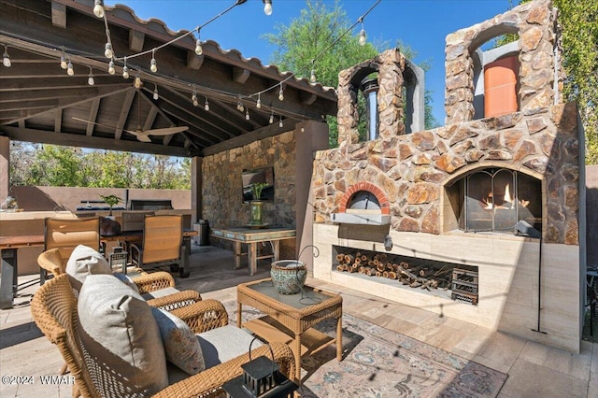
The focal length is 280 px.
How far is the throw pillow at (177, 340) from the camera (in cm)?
139.6
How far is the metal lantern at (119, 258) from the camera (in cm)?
355.3
